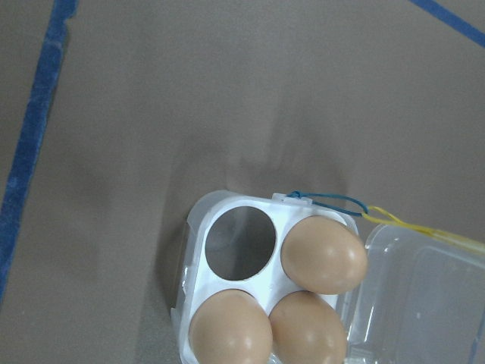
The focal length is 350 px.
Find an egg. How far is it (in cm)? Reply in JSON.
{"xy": [229, 330], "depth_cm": 17.4}
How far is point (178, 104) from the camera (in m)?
0.200
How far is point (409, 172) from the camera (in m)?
0.274
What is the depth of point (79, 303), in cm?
19.3
